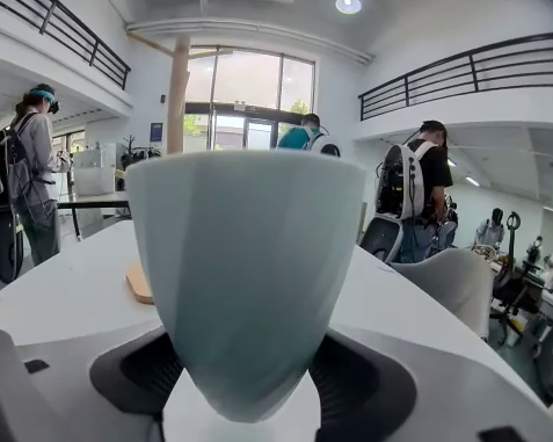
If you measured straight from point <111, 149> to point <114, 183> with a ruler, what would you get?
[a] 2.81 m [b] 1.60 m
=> [a]
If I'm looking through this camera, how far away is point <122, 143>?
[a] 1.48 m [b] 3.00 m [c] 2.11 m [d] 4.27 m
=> [b]
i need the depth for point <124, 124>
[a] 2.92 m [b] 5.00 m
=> [a]
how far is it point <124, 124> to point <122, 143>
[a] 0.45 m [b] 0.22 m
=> [a]
